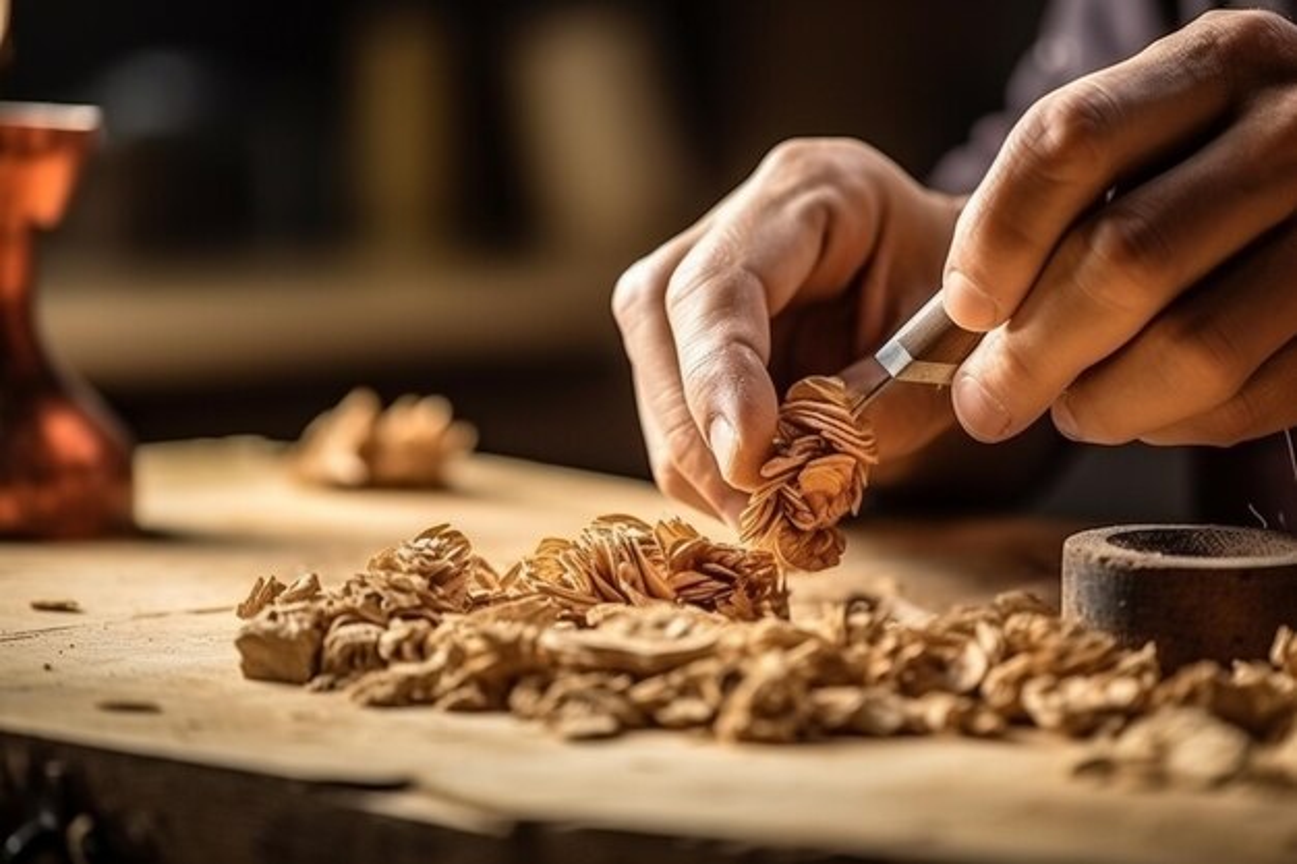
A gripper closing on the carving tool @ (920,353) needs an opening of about 1.8 centimetres.
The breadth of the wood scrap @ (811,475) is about 2.5 centimetres.
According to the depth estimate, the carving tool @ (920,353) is 76.2 centimetres from the camera.
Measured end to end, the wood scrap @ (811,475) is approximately 4.7 centimetres.
